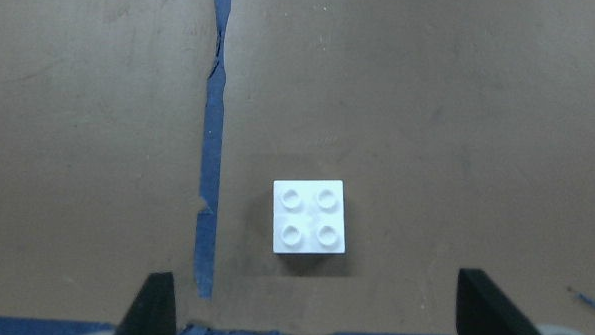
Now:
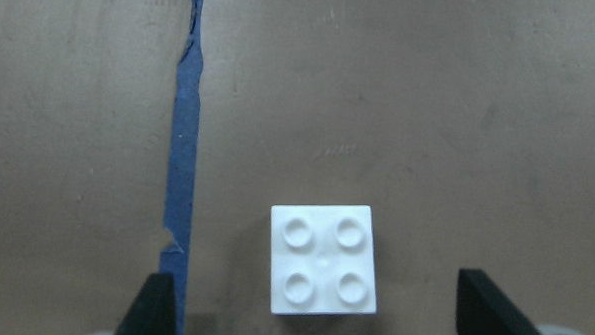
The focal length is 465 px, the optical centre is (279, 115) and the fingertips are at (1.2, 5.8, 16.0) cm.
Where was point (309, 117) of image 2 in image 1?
[303, 117]
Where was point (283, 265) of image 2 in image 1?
[281, 220]
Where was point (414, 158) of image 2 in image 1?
[379, 147]
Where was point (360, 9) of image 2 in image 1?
[342, 35]
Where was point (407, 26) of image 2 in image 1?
[377, 48]
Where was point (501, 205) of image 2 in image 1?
[442, 181]
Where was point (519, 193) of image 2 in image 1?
[456, 172]
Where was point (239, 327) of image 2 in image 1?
[252, 264]
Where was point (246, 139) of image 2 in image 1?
[257, 133]
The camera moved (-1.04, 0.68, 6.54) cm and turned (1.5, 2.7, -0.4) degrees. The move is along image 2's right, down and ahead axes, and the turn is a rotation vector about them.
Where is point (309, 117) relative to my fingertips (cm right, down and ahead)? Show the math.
Match in image 1: (303, 117)
Lens distortion: small
Without the rotation = (303, 117) rotated by (-1.5, -2.7, 0.4) degrees = (281, 129)
Disparity in x = 281 − 309 = -28 px
Pixels from centre = 281 − 279 = 2 px
Depth = (focal length × move right − pixels from centre × move ahead) ÷ disparity = (465 × (-1.04) − 2 × 6.54) ÷ (-28) = (-483.6 − 13.08) ÷ (-28) = -496.68 ÷ (-28) = 17.7 cm
Right of the camera = (x − centre x) × depth ÷ focal length = (309 − 279) × 17.7 ÷ 465 = 1.1 cm
Down from the camera = (y − centre y) × depth ÷ focal length = (117 − 115) × 17.7 ÷ 465 = 0.1 cm
From the fingertips = (right, down, depth) − fingertips = (1.1, 0.1, 17.7) − (1.2, 5.8, 16.0) = (-0.1, -5.7, 1.7) cm
Between the fingers? no
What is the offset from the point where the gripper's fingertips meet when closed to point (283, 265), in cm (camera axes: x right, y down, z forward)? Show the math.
Match in image 1: (281, 220)
Lens distortion: small
Without the rotation = (281, 220) rotated by (-1.5, -2.7, 0.4) degrees = (258, 233)
Disparity in y = 233 − 265 = -32 px
Pixels from centre = 233 − 115 = 118 px
Depth = (focal length × move down − pixels from centre × move ahead) ÷ disparity = (465 × 0.68 − 118 × 6.54) ÷ (-32) = (316.2 − 771.72) ÷ (-32) = -455.52 ÷ (-32) = 14.2 cm
Right of the camera = (x − centre x) × depth ÷ focal length = (283 − 279) × 14.2 ÷ 465 = 0.1 cm
Down from the camera = (y − centre y) × depth ÷ focal length = (265 − 115) × 14.2 ÷ 465 = 4.6 cm
From the fingertips = (right, down, depth) − fingertips = (0.1, 4.6, 14.2) − (1.2, 5.8, 16.0) = (-1.1, -1.2, -1.8) cm
Between the fingers? maybe
